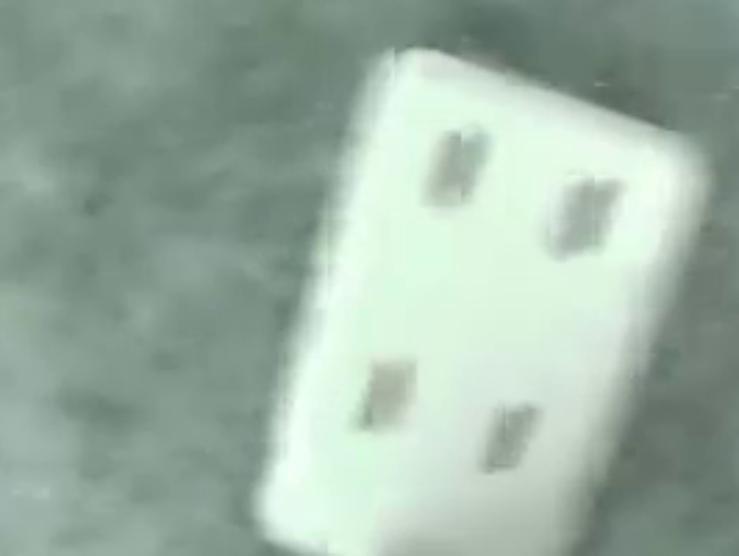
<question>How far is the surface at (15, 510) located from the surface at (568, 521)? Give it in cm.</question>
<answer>6.0 centimeters</answer>
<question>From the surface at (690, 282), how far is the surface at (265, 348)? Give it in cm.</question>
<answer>4.5 centimeters</answer>
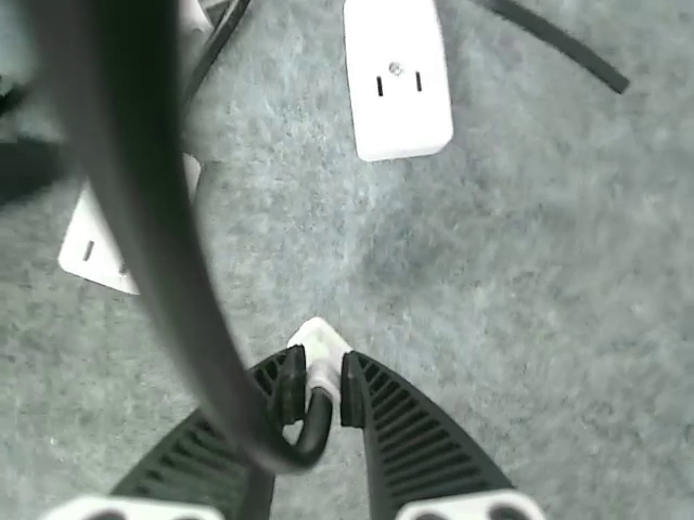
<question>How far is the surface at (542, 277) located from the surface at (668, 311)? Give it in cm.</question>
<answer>5.1 centimeters</answer>
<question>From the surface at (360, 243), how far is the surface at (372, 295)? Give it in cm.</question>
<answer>2.1 centimeters</answer>
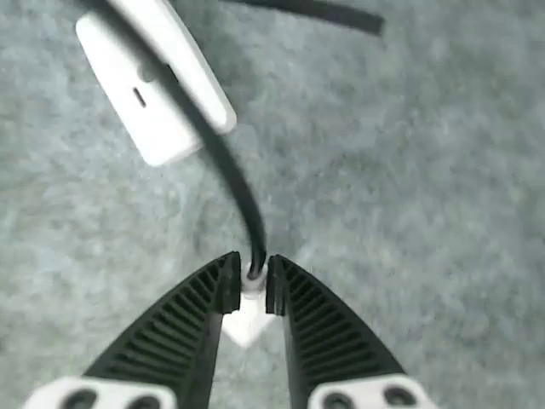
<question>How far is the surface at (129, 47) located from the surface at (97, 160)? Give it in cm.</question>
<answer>4.7 centimeters</answer>
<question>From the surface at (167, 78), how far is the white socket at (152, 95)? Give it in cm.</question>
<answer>0.7 centimeters</answer>
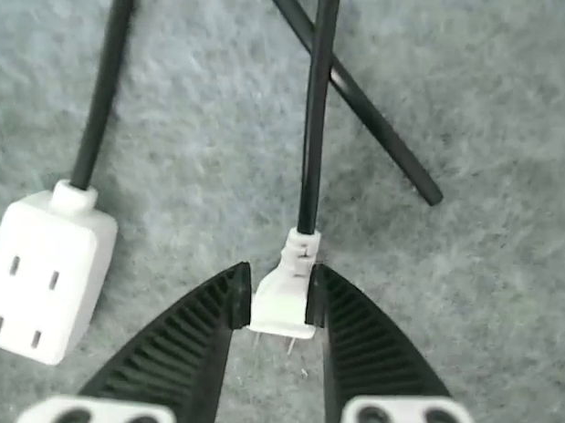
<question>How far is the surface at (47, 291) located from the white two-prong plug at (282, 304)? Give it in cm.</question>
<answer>7.1 centimeters</answer>
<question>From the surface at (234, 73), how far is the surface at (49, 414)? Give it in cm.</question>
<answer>9.5 centimeters</answer>
